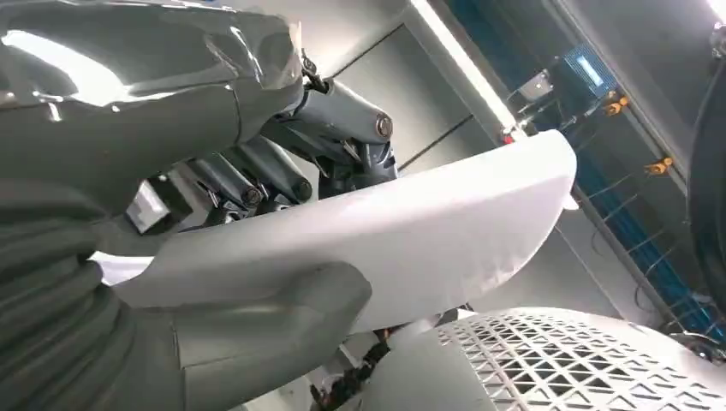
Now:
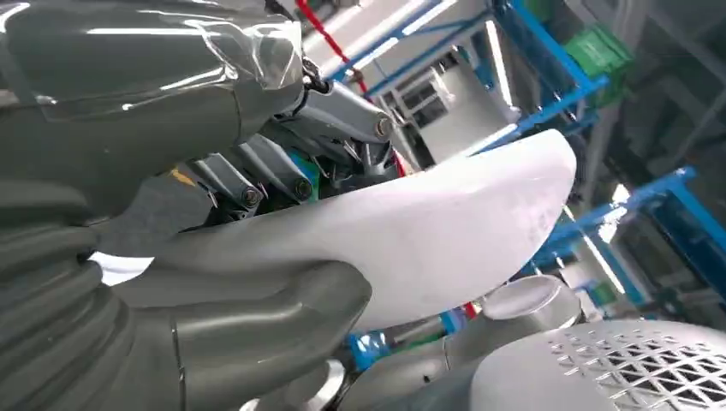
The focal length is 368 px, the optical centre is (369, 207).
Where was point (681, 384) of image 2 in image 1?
[512, 333]
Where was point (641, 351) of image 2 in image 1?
[497, 322]
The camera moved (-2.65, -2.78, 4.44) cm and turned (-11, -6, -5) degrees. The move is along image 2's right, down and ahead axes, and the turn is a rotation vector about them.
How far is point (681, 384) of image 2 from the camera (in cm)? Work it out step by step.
Same point in image 1: (512, 333)
Lens distortion: small
Without the rotation = (512, 333) rotated by (11, 6, 5) degrees = (541, 275)
Disparity in x = 541 − 681 = -140 px
Pixels from centre = 541 − 369 = 172 px
Depth = (focal length × move right − pixels from centre × move ahead) ÷ disparity = (368 × (-2.65) − 172 × 4.44) ÷ (-140) = (-975.2 − 763.68) ÷ (-140) = -1738.88 ÷ (-140) = 12.4 cm
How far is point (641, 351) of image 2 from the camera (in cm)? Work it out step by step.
Same point in image 1: (497, 322)
Lens distortion: small
Without the rotation = (497, 322) rotated by (11, 6, 5) degrees = (528, 263)
Disparity in x = 528 − 641 = -113 px
Pixels from centre = 528 − 369 = 159 px
Depth = (focal length × move right − pixels from centre × move ahead) ÷ disparity = (368 × (-2.65) − 159 × 4.44) ÷ (-113) = (-975.2 − 705.96) ÷ (-113) = -1681.16 ÷ (-113) = 14.9 cm
